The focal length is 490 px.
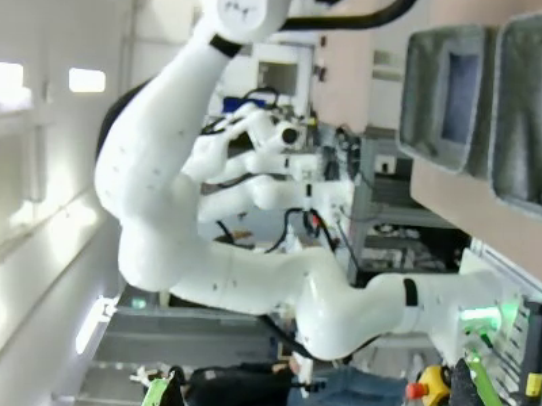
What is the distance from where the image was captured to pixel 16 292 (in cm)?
282.1

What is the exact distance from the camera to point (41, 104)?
321.5 cm

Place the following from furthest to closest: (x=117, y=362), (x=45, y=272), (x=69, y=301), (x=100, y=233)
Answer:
(x=100, y=233)
(x=117, y=362)
(x=69, y=301)
(x=45, y=272)

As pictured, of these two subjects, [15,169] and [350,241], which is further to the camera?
[15,169]

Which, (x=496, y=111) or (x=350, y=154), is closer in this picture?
(x=496, y=111)

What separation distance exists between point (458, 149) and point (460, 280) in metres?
0.267

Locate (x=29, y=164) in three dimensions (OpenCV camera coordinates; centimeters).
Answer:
(-161.3, -28.5, 305.4)

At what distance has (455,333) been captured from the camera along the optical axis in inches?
34.31

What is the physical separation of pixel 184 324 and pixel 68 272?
5.903 ft

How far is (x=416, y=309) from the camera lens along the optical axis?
85.7cm

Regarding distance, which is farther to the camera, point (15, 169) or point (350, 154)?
point (15, 169)

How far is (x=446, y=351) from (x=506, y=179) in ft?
1.582

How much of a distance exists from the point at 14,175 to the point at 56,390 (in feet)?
5.550

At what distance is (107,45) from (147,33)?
76.4 centimetres

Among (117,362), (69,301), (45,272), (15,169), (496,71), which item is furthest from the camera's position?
(117,362)

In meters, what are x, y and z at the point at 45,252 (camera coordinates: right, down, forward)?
(-1.637, 0.330, 3.340)

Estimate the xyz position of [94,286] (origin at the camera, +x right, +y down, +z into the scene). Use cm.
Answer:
(-170.7, 77.5, 453.2)

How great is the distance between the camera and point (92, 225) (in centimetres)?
444.8

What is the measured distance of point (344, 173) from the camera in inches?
81.87

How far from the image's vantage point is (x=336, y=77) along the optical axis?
2.267 meters

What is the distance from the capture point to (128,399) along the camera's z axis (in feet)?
12.355

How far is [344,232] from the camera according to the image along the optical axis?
199.4cm

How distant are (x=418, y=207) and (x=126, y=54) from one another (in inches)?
169.03
